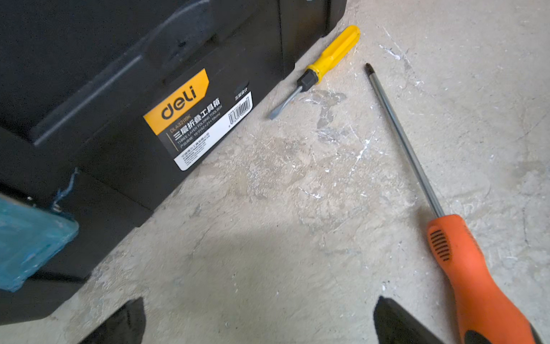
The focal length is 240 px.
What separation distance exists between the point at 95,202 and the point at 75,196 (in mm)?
16

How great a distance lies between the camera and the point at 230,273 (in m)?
0.176

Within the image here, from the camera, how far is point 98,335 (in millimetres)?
68

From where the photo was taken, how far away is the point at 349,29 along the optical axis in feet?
0.810

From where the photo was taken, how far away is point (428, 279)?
163 mm

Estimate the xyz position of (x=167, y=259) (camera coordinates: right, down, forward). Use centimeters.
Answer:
(-8.5, 6.5, 18.5)

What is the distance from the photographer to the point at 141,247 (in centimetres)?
19.1

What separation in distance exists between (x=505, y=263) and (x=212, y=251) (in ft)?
0.652

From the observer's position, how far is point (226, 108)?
0.638 ft

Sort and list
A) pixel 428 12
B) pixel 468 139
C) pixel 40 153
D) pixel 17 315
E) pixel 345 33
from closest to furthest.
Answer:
pixel 40 153, pixel 17 315, pixel 468 139, pixel 345 33, pixel 428 12

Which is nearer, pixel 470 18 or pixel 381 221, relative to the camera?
pixel 381 221

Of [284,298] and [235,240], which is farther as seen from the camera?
[235,240]

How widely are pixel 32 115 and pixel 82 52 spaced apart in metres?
0.033

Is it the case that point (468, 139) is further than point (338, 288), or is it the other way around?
point (468, 139)

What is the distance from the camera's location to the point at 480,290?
13.8 cm

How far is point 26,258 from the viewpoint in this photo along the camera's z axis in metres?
0.112

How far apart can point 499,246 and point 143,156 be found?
0.795 feet

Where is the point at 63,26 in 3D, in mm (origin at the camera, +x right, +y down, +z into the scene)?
(-83, -54, 91)

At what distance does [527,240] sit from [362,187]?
10.6 centimetres

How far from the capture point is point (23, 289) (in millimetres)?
133

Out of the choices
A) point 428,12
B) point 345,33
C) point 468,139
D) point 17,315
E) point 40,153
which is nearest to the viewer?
point 40,153

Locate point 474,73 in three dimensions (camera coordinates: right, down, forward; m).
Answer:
(0.177, -0.082, 0.227)

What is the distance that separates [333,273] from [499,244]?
11.1 centimetres
